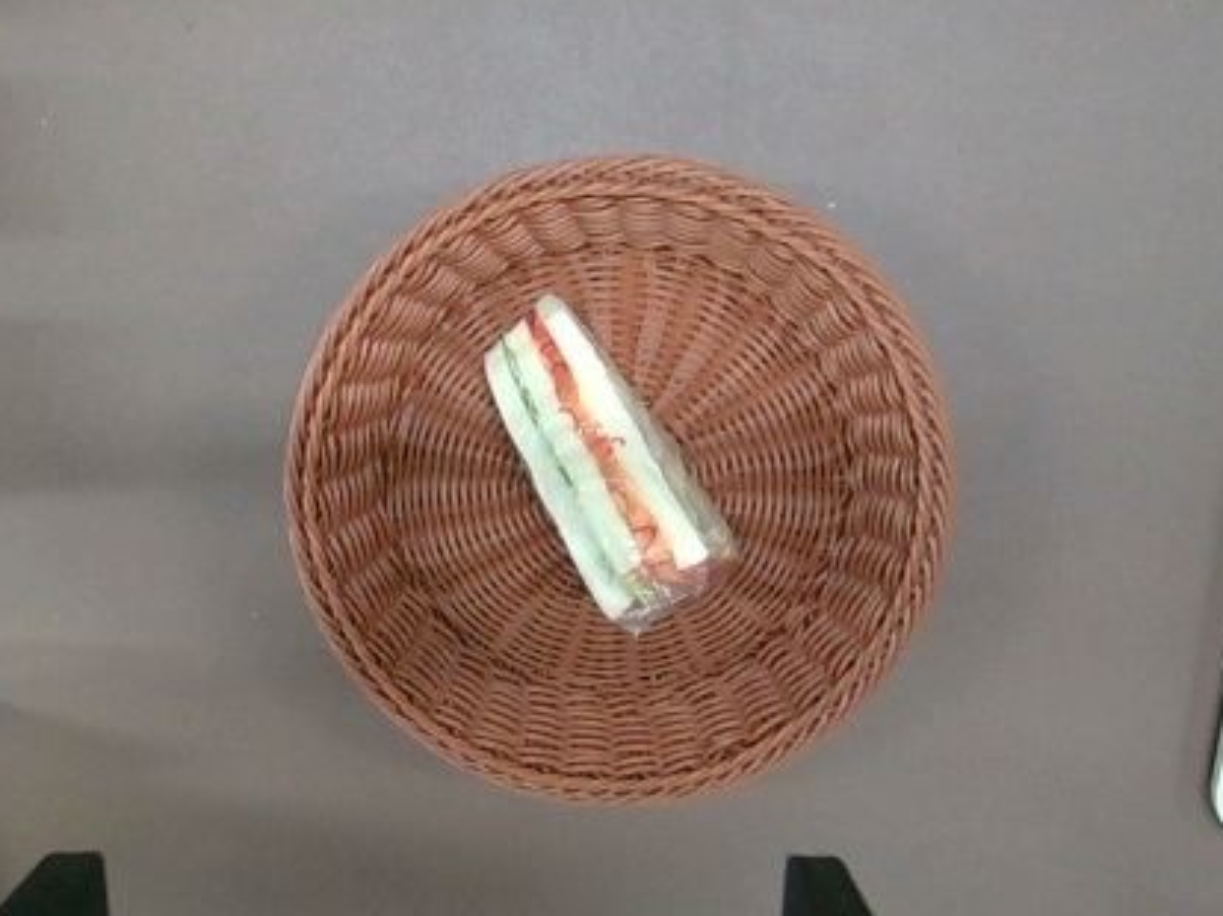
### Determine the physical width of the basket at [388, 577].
29.3 cm

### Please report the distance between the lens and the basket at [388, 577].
55.4 cm

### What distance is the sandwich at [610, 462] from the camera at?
45.8 cm

